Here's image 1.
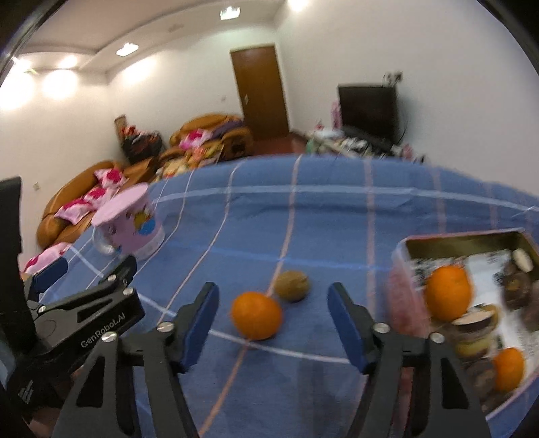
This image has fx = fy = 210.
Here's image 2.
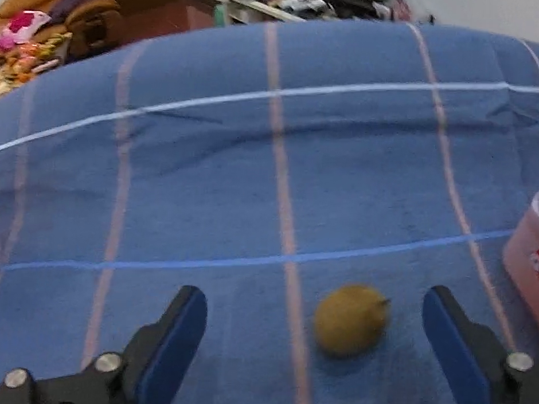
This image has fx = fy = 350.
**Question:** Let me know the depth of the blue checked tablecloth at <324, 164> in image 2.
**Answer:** About 18.3cm

